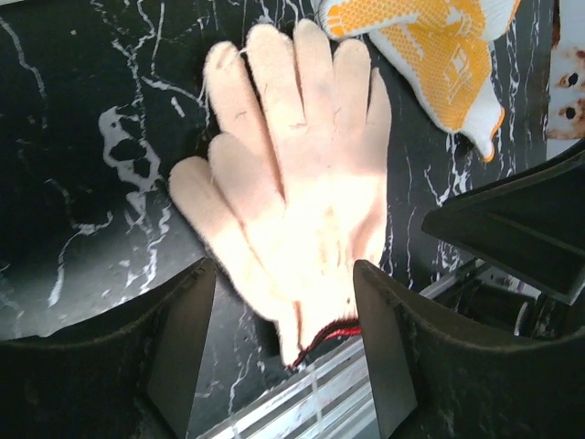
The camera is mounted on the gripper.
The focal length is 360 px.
In the direction the gripper is pointing, how far off is the cream glove at (302,182)?

8.5 centimetres forward.

how far from the yellow glove at (430,46) are the gripper tips right now

About 26.6 centimetres.

Does reaching the cream glove at (302,182) mean moving the hand left or right?

Hmm, right.

